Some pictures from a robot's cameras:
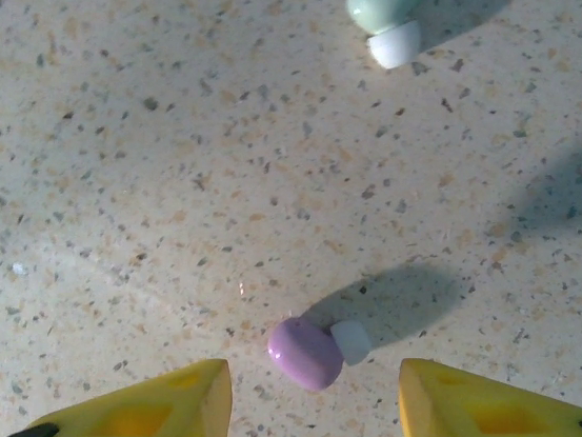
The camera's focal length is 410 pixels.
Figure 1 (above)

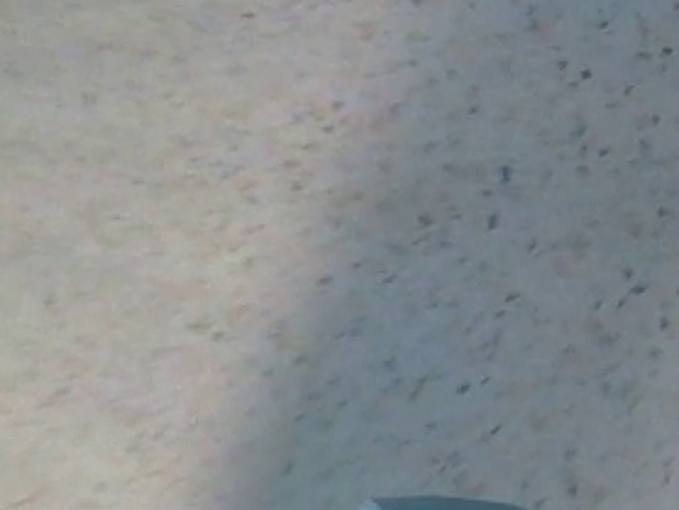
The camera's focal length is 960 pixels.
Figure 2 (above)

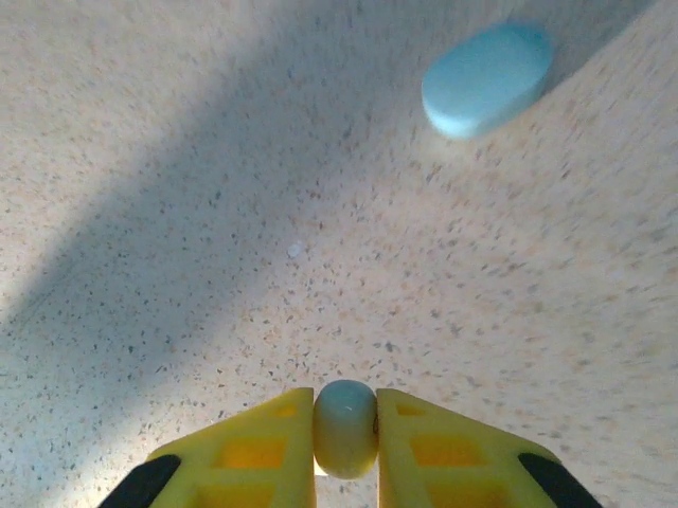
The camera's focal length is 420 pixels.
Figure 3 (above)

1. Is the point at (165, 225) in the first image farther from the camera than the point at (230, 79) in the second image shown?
No.
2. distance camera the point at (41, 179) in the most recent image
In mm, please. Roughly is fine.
306 mm.
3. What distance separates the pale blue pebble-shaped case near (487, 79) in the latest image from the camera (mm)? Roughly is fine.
184 mm.
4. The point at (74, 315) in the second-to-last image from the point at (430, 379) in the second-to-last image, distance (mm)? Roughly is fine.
182 mm.
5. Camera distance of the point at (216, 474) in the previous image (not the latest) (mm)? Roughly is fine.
294 mm.
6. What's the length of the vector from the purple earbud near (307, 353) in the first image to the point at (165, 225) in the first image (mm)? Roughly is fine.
53 mm.
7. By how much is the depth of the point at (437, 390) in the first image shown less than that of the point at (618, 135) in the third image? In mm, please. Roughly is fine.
114 mm.
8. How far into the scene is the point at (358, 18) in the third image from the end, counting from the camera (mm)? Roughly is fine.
95 mm.
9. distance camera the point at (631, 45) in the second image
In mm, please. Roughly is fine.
208 mm.
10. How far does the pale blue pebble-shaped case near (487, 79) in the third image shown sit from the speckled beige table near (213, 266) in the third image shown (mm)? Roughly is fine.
172 mm.
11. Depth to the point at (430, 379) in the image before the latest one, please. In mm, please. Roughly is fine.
235 mm.
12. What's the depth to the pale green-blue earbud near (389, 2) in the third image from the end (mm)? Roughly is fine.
90 mm.
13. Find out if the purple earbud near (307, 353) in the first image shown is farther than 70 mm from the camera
Yes.
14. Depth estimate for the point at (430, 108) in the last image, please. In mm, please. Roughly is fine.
194 mm.
